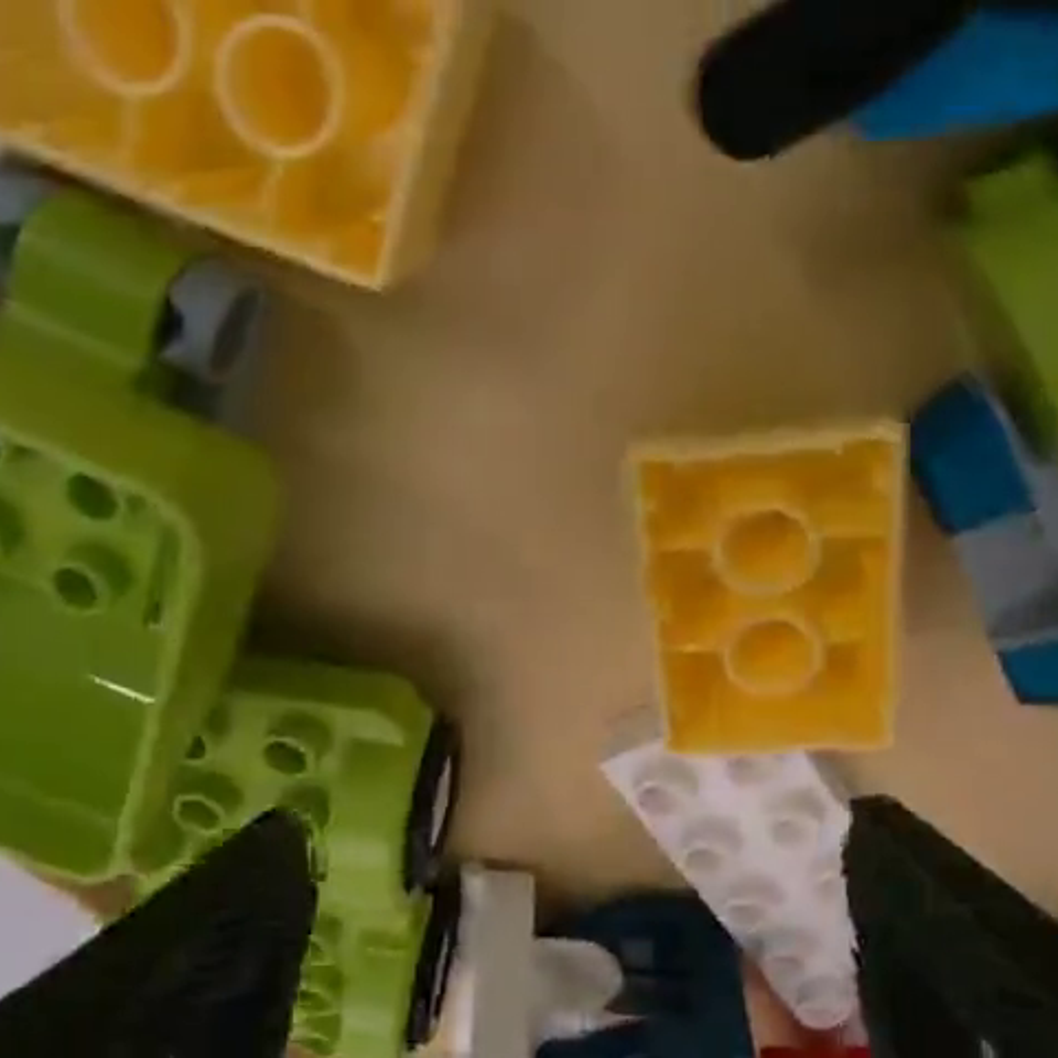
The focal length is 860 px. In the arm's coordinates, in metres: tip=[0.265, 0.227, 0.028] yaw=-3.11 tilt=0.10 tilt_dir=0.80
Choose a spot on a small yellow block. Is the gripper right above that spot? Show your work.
Small yellow block: pixel (768, 591)
Spot straight below the gripper: (603, 576)
Gap right in the picture ~ 0.022 m
Gap up in the picture ~ 0.012 m
Picture right, in the arm's axes = (cos(yaw), sin(yaw)) = (cos(-3.11), sin(-3.11)) = (-1.000, -0.032)
Picture up, in the arm's axes = (-sin(yaw), cos(yaw)) = (0.032, -1.000)
Move = gap right * picture right + gap up * picture up = 0.022 * (-1.000, -0.032) + 0.012 * (0.032, -1.000) = (-0.022, -0.013) m
Target = tip + move = (0.265, 0.227) + (-0.022, -0.013) = (0.243, 0.214) m
Distance to move = sqrt((-0.022)**2 + (-0.013)**2) = 0.026 m
Lined up (within 0.02 m)? 0.026 >= 0.02, so no
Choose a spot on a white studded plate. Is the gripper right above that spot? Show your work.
White studded plate: pixel (746, 862)
Spot straight below the gripper: (603, 576)
Gap right in the picture ~ 0.026 m
Gap up in the picture ~ -0.053 m
Picture right, in the arm's axes = (cos(yaw), sin(yaw)) = (cos(-3.11), sin(-3.11)) = (-1.000, -0.032)
Picture up, in the arm's axes = (-sin(yaw), cos(yaw)) = (0.032, -1.000)
Move = gap right * picture right + gap up * picture up = 0.026 * (-1.000, -0.032) + (-0.053) * (0.032, -1.000) = (-0.028, 0.052) m
Target = tip + move = (0.265, 0.227) + (-0.028, 0.052) = (0.237, 0.279) m
Distance to move = sqrt((-0.028)**2 + 0.052**2) = 0.059 m
Lined up (within 0.02 m)? 0.059 >= 0.02, so no
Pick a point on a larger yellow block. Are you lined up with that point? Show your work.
Larger yellow block: pixel (393, 186)
Spot straight below the gripper: (603, 576)
Gap right in the picture ~ -0.024 m
Gap up in the picture ~ 0.064 m
Picture right, in the arm's axes = (cos(yaw), sin(yaw)) = (cos(-3.11), sin(-3.11)) = (-1.000, -0.032)
Picture up, in the arm's axes = (-sin(yaw), cos(yaw)) = (0.032, -1.000)
Move = gap right * picture right + gap up * picture up = -0.024 * (-1.000, -0.032) + 0.064 * (0.032, -1.000) = (0.026, -0.063) m
Target = tip + move = (0.265, 0.227) + (0.026, -0.063) = (0.291, 0.164) m
Distance to move = sqrt(0.026**2 + (-0.063)**2) = 0.068 m
Lined up (within 0.02 m)? 0.068 >= 0.02, so no
